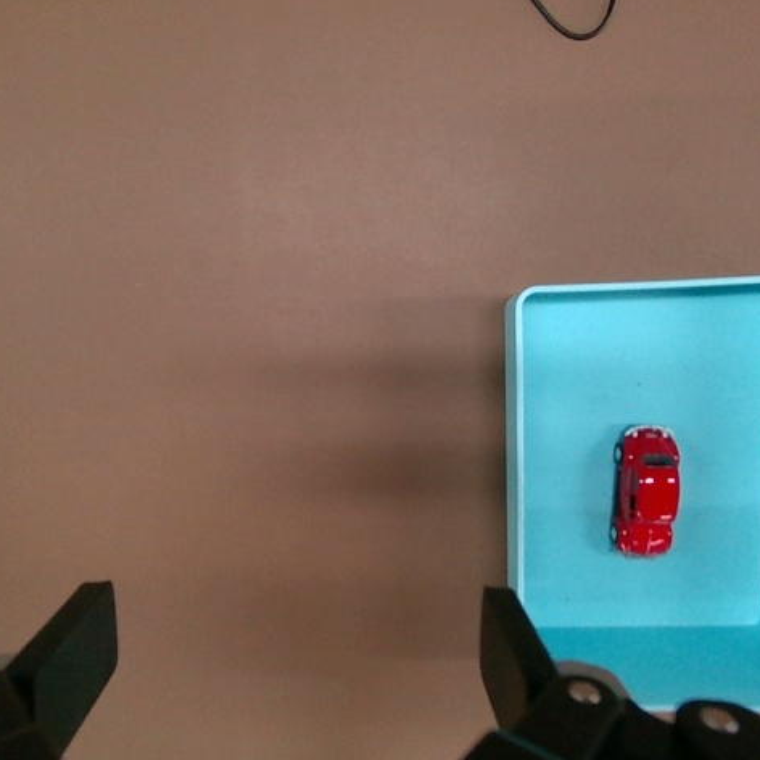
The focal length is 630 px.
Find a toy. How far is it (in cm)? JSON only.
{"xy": [649, 491], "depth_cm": 49.3}
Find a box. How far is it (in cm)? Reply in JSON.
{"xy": [516, 453], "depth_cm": 44.7}
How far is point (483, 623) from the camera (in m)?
0.142
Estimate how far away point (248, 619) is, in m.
0.584
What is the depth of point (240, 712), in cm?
60.1
